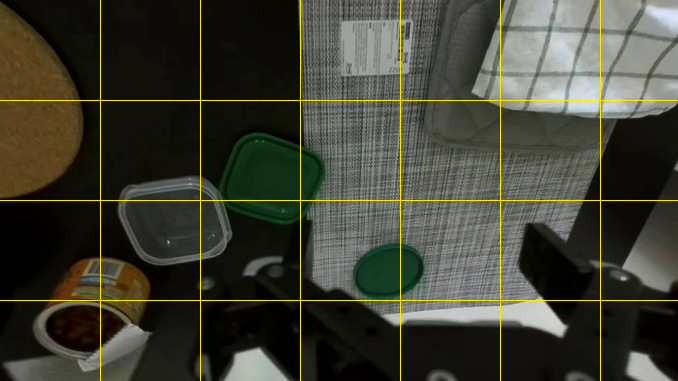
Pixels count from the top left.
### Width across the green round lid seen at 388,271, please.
To grasp the green round lid seen at 388,271, the gripper must open about 8.7 cm.

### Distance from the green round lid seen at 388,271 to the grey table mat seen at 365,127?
Measured point to point, the grey table mat seen at 365,127 and the green round lid seen at 388,271 are 19.5 cm apart.

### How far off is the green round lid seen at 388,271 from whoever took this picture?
In this image, the depth of the green round lid seen at 388,271 is roughly 47.6 cm.

